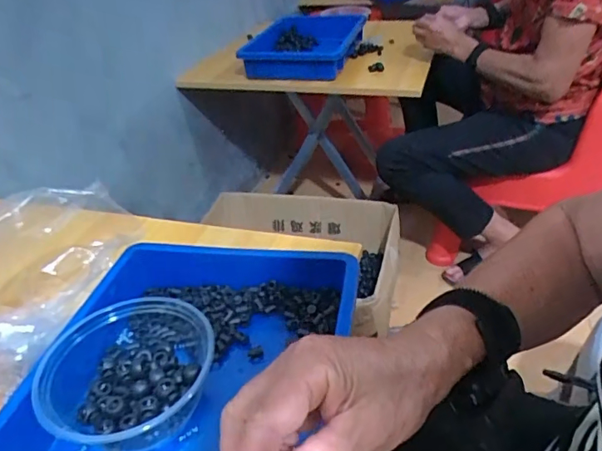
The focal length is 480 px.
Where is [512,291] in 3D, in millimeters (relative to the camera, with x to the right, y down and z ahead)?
(140, 43, 313)

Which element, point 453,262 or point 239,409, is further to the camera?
point 453,262

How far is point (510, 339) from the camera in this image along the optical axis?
11.62 inches

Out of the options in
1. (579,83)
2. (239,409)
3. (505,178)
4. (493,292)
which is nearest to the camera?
(239,409)

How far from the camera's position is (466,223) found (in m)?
1.188

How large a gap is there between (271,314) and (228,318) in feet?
0.144

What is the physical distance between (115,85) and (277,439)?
1.154 metres

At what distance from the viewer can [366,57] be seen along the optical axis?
1159 millimetres

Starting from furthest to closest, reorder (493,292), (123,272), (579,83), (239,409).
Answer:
(579,83) > (123,272) > (493,292) > (239,409)

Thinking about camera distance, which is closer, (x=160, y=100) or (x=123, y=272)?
(x=123, y=272)

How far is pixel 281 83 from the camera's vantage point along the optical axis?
1107mm

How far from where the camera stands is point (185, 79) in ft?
3.874

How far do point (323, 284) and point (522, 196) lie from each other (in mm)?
791

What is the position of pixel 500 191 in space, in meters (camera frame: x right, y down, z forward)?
(0.466, -0.080, 1.102)

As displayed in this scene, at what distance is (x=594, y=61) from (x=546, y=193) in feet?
0.948

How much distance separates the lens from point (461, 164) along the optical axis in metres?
1.064

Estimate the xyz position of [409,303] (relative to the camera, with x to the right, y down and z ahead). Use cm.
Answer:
(27.0, 19.4, 118.4)

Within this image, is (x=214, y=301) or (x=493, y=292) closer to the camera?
(x=493, y=292)

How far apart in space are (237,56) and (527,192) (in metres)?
0.745

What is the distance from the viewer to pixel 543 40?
2.886 ft

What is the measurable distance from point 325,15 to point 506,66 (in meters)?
0.636

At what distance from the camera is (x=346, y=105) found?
1669 millimetres

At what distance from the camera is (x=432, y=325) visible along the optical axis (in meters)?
0.280
